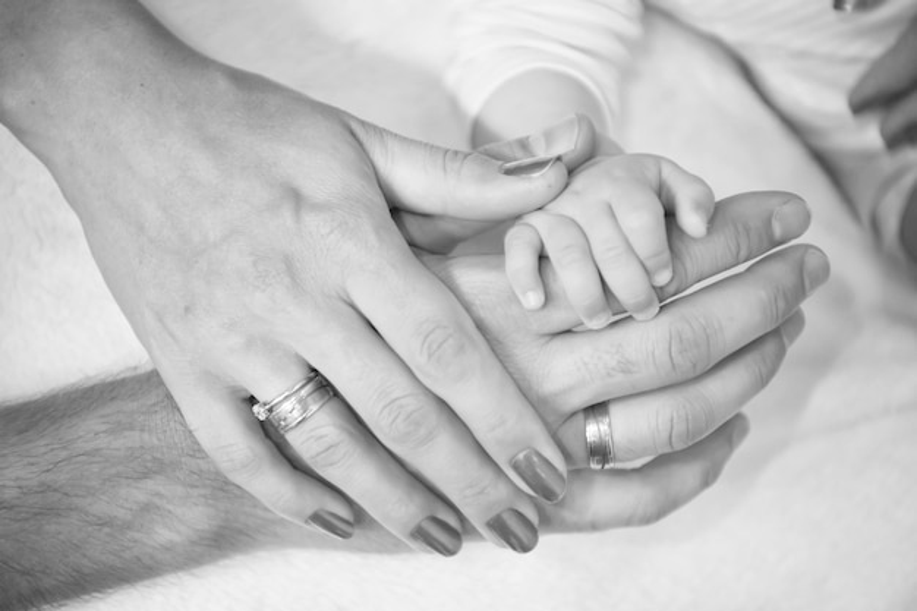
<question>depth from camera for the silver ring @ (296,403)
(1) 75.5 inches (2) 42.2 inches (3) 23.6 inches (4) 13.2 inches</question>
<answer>4</answer>
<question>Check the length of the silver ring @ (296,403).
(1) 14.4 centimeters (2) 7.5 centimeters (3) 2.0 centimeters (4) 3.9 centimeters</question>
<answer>3</answer>
